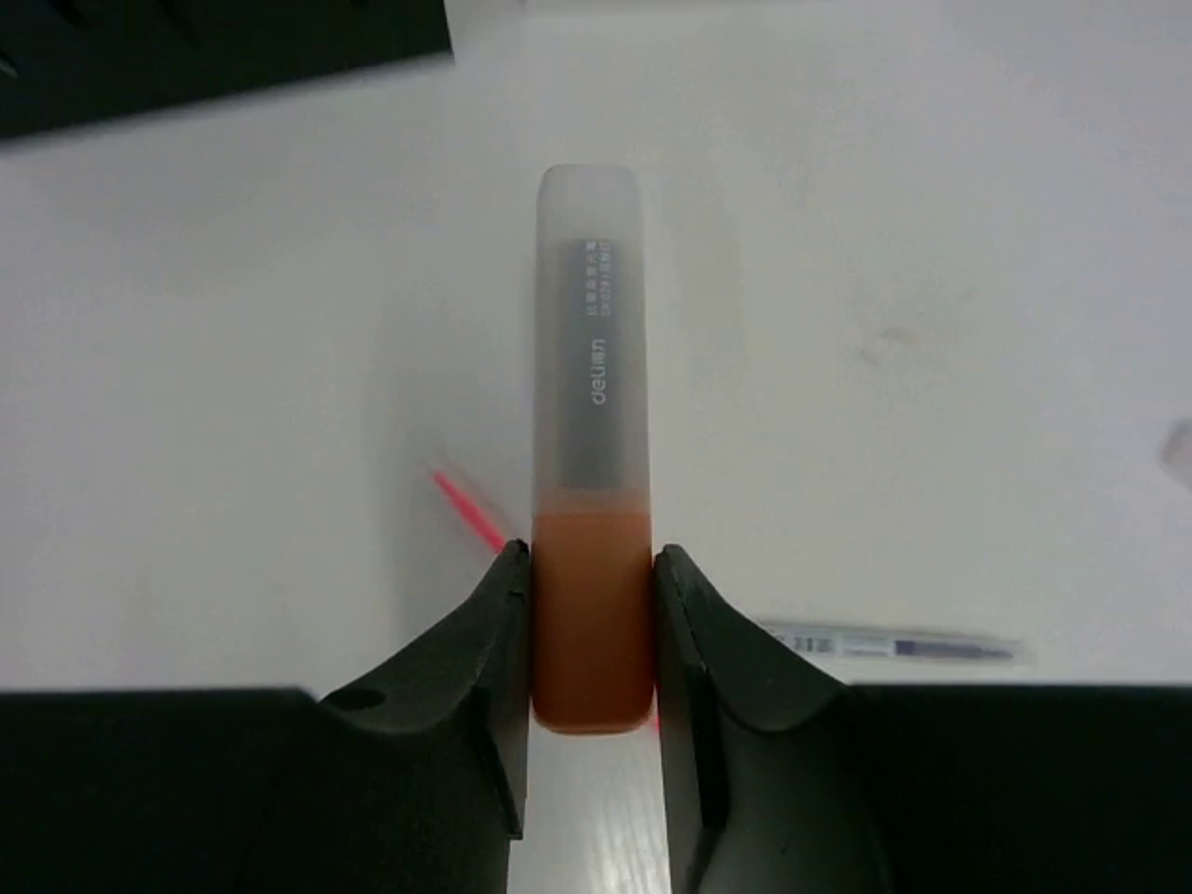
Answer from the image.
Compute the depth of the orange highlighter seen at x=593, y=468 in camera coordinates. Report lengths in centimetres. The camera is 14.1 cm from the orange highlighter seen at x=593, y=468.
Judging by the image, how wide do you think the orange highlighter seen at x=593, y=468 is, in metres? Maybe 0.023 m.
